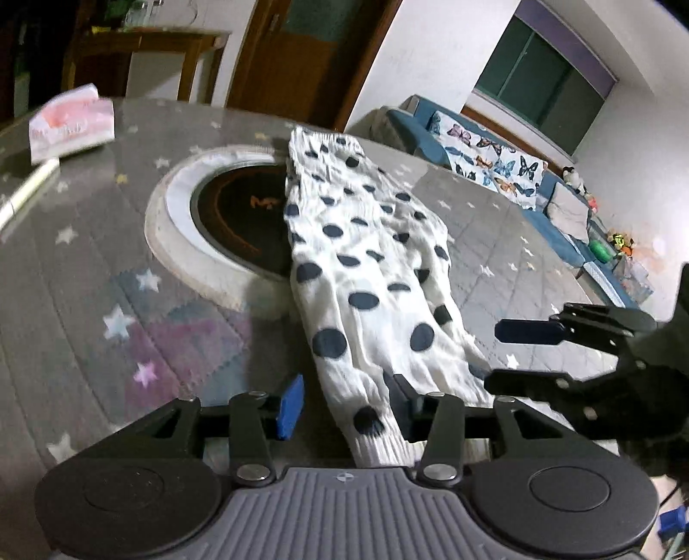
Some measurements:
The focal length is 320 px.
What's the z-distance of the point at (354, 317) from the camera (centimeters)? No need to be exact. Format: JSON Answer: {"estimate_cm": 21}
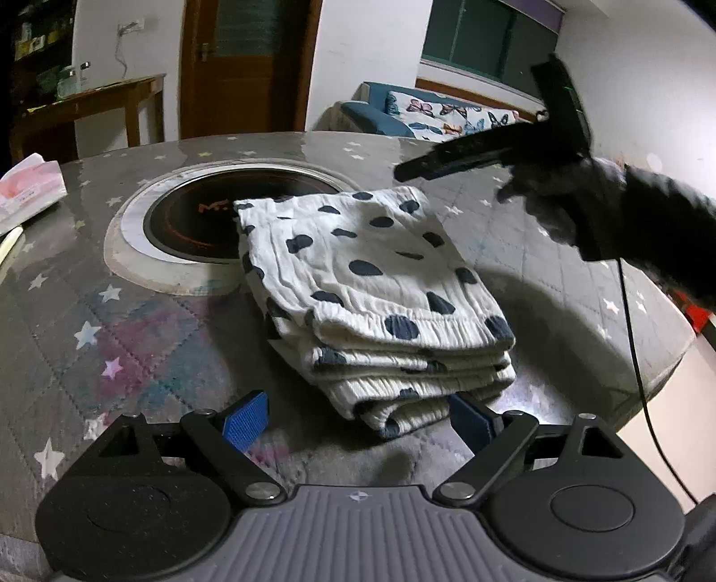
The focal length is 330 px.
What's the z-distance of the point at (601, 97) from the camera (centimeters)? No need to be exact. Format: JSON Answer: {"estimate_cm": 212}
